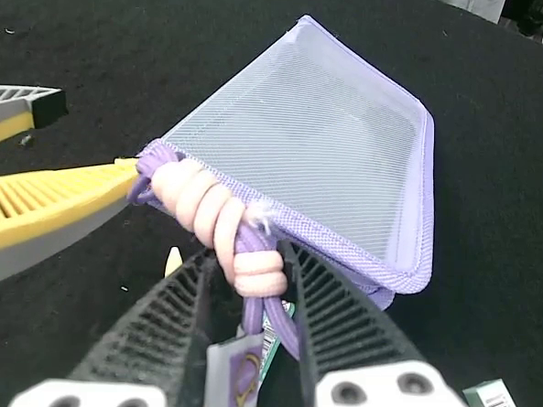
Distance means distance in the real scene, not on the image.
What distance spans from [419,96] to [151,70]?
0.715 feet

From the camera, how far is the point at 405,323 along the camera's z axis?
24.3 cm

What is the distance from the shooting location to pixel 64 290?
24.9 centimetres

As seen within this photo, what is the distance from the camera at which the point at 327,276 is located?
0.383ft

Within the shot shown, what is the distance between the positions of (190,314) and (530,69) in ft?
1.211

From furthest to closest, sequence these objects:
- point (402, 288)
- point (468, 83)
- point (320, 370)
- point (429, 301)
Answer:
1. point (468, 83)
2. point (429, 301)
3. point (402, 288)
4. point (320, 370)

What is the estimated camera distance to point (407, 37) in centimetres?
36.4

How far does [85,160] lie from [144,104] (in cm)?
6.3

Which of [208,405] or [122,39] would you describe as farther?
[122,39]

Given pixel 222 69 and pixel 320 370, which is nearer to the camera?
pixel 320 370

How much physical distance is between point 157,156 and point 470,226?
22.1 centimetres

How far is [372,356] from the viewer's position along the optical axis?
88mm

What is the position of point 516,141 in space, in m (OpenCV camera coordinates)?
(0.184, -0.047, 0.311)

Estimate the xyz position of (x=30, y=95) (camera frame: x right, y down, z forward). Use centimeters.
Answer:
(-10.1, -4.6, 17.5)

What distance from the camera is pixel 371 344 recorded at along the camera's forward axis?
0.299 feet

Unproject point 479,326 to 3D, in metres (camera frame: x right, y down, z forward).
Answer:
(0.121, 0.072, 0.244)

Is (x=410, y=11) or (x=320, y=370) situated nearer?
(x=320, y=370)

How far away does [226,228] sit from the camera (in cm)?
12.3

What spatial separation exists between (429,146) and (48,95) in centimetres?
23.8

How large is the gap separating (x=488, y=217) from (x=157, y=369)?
0.258 m

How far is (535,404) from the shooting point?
223 mm

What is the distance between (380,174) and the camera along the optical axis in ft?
0.880

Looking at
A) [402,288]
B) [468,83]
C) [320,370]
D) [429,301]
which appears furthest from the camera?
[468,83]
